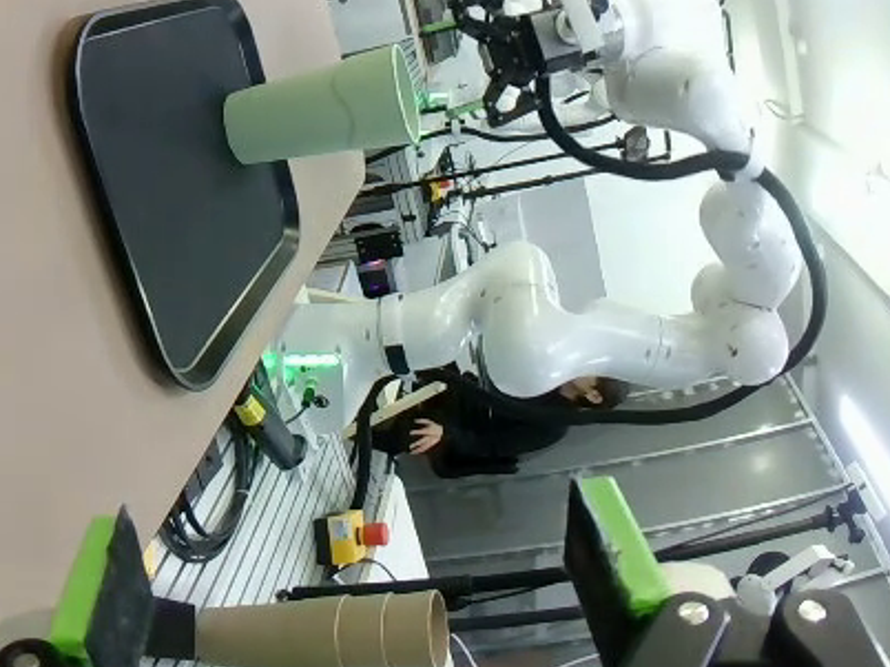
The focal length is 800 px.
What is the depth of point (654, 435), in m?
4.14
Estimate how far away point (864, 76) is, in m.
2.96
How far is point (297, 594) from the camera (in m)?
0.79
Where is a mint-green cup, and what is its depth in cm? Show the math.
Location: (357, 103)
Endpoints: (314, 72), (326, 151)
Size in the image = √((326 − 314)² + (151 − 72)²) = 80 px
Real size ≈ 6.7 cm
Distance = focal length × real size / size in the image = 800 × 6.7 / 80 = 67.0 cm
